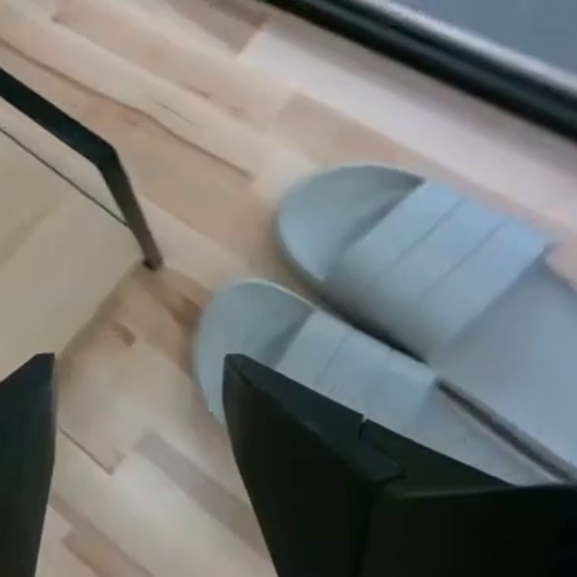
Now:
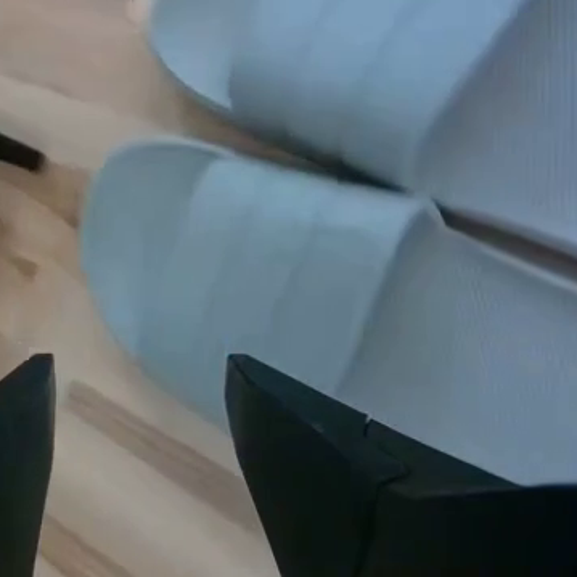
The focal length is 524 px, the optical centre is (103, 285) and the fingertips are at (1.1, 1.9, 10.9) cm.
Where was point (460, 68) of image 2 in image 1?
[478, 306]
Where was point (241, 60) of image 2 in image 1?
[348, 259]
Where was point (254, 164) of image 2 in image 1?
[337, 321]
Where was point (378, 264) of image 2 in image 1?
[415, 404]
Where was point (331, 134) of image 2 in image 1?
[392, 319]
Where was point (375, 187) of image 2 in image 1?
[405, 355]
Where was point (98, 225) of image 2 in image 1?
[213, 331]
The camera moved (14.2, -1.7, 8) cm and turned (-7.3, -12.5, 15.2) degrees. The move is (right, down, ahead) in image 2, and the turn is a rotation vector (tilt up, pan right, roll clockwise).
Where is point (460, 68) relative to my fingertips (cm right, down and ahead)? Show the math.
In image 1: (478, 306)
Lens distortion: small
Corrected for the turn = (478, 306) rotated by (7.3, 12.5, -15.2) degrees = (675, 96)
Disparity in x = 675 − 460 = 215 px
Pixels from centre = 675 − 103 = 572 px
Depth = (focal length × move right − pixels from centre × move ahead) / disparity = (524 × 14.2 − 572 × 8) / 215 = (7440.8 − 4576) / 215 = 2864.8 / 215 = 13.3 cm
Right of the camera ≈ 9.2 cm
Down from the camera ≈ -5.6 cm
Offset = (right, down, depth) − fingertips = (9.2, -5.6, 13.3) − (1.1, 1.9, 10.9) = (8.1, -7.5, 2.4) cm
If I closed now, would that point be between the fingertips? no
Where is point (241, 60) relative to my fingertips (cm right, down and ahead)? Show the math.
In image 1: (348, 259)
Lens distortion: small
Corrected for the turn = (348, 259) rotated by (7.3, 12.5, -15.2) degrees = (485, 92)
Disparity in x = 485 − 241 = 244 px
Pixels from centre = 485 − 103 = 382 px
Depth = (focal length × move right − pixels from centre × move ahead) / disparity = (524 × 14.2 − 382 × 8) / 244 = (7440.8 − 3056) / 244 = 4384.8 / 244 = 18.0 cm
Right of the camera = (x − centre x) × depth / focal length = (241 − 103) × 18.0 / 524 = 4.7 cm
Down from the camera = (y − centre y) × depth / focal length = (60 − 285) × 18.0 / 524 = -7.7 cm
Offset = (right, down, depth) − fingertips = (4.7, -7.7, 18.0) − (1.1, 1.9, 10.9) = (3.6, -9.6, 7.1) cm
If I closed now, would that point be between the fingertips? no
